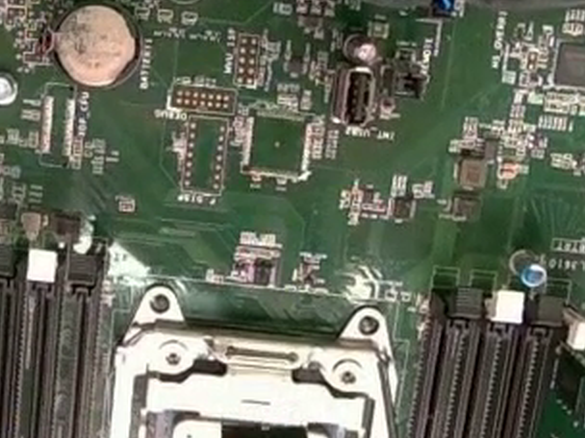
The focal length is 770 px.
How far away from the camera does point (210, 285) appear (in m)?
0.20

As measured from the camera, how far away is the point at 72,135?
7.54 inches

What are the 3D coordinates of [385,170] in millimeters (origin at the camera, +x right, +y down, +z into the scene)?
(24, -13, 202)

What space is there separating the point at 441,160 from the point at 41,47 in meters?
0.11

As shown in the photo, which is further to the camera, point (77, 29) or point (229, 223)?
point (229, 223)

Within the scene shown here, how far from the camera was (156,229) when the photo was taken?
0.656 feet

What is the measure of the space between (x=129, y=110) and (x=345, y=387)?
92 mm

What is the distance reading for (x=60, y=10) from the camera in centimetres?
18.3

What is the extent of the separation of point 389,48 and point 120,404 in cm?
11.9

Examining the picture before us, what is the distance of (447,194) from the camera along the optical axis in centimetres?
20.5

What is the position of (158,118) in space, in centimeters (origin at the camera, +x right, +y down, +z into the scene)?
(-3.4, -2.6, 19.3)

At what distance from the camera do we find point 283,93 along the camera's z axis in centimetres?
19.5

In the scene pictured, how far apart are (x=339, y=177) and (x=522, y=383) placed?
0.07m

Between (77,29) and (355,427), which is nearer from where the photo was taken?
(77,29)

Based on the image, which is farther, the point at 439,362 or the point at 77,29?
the point at 439,362

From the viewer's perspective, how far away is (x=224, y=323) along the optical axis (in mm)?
208

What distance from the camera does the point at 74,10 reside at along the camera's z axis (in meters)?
0.18

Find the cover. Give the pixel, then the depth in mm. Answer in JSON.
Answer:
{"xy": [247, 358], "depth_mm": 204}
